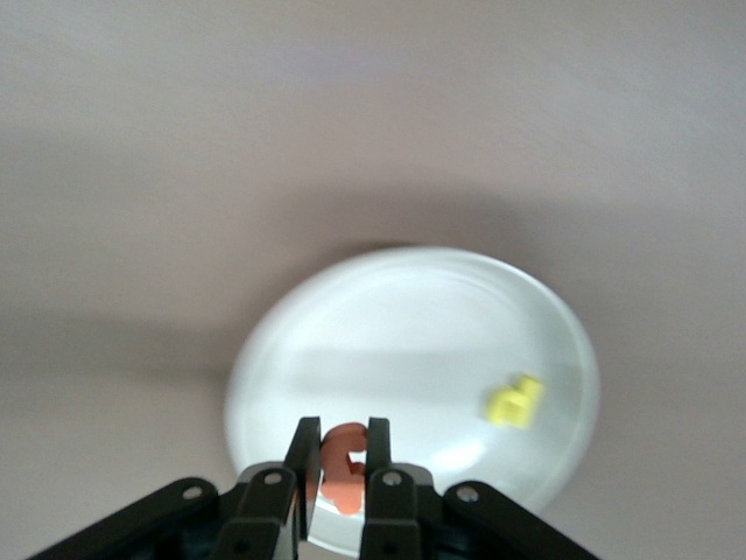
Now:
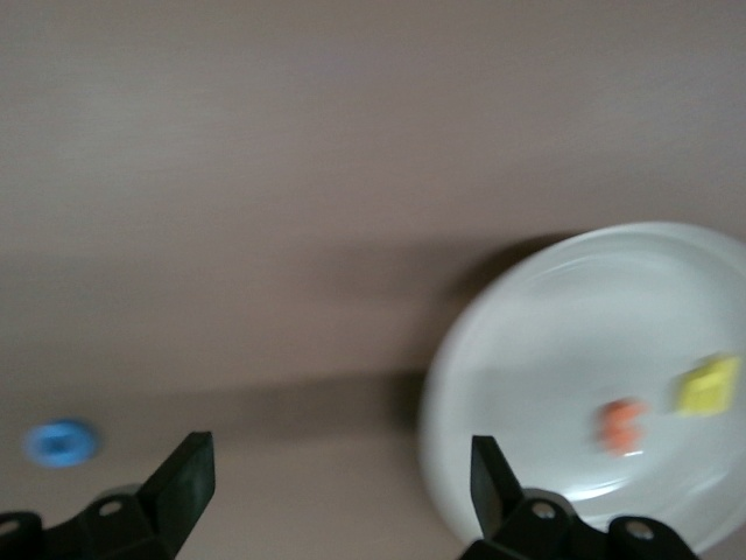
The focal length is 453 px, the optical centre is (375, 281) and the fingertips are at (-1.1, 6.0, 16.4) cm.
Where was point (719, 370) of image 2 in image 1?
[525, 393]
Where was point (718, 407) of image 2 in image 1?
[520, 423]
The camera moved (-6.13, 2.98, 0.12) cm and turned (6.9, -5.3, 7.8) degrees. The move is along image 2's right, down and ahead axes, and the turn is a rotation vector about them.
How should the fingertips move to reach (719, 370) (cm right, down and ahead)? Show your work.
Same point in image 1: (525, 393)
Lens distortion: small
With the camera's turn undone = (525, 393) rotated by (-6.9, 5.3, -7.8) degrees = (599, 432)
Shift in x = 599 - 719 = -120 px
Pixels from centre = 599 - 375 = 224 px
Depth = (focal length · move right - pixels from centre · move ahead) / shift = (453 · (-6.13) - 224 · 0.12) / (-120) = (-2776.89 - 26.88) / (-120) = -2803.77 / (-120) = 23.4 cm
Right of the camera ≈ 18.0 cm
Down from the camera ≈ 4.6 cm
From the fingertips = (right, down, depth) - fingertips = (18.0, 4.6, 23.4) - (-1.1, 6.0, 16.4) = (19.1, -1.4, 7.0) cm
Between the fingers? no
